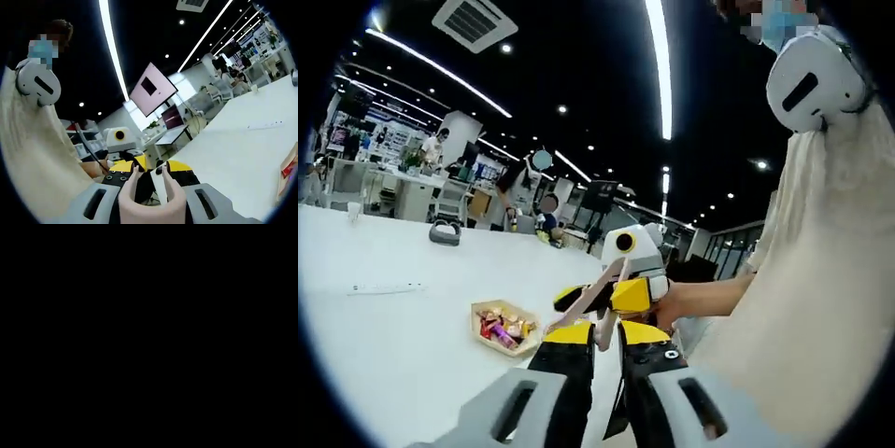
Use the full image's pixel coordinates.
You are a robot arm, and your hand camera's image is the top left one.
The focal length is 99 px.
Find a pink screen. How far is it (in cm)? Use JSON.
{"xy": [151, 89], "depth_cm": 94.6}
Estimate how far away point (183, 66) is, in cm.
480.3
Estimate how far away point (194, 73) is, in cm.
528.3
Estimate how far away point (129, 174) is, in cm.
7.3
